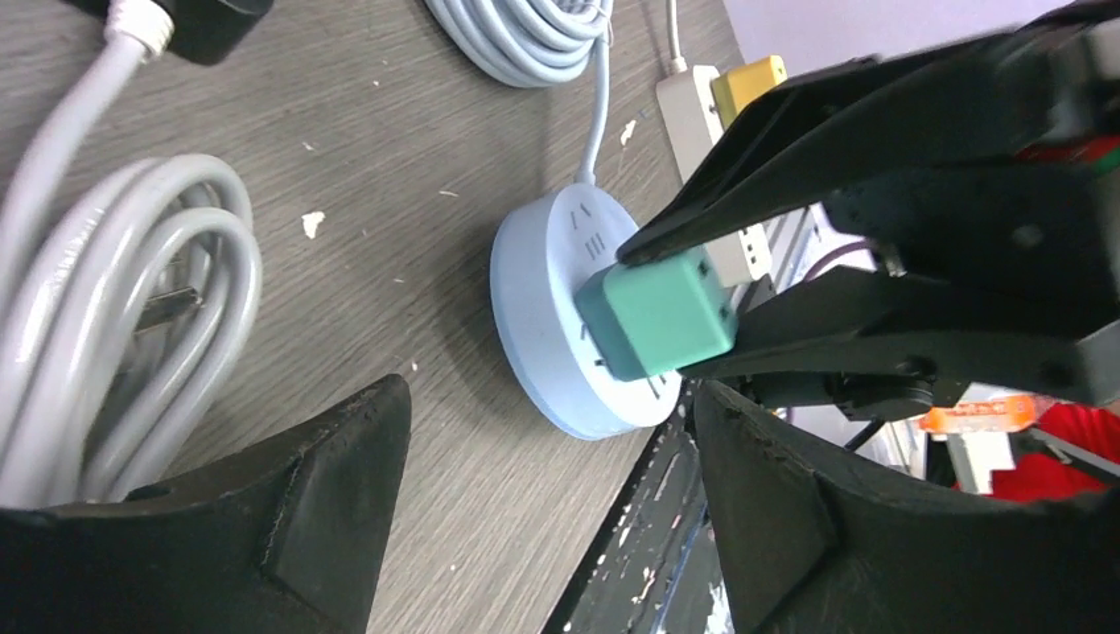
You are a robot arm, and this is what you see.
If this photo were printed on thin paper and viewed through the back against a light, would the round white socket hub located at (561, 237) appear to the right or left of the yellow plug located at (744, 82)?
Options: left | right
right
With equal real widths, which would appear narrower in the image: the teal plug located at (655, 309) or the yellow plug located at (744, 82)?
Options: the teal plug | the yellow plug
the yellow plug
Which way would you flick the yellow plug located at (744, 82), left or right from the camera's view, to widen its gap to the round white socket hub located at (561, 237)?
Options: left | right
right
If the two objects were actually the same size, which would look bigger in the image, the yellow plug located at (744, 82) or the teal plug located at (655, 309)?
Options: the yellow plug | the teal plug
the teal plug
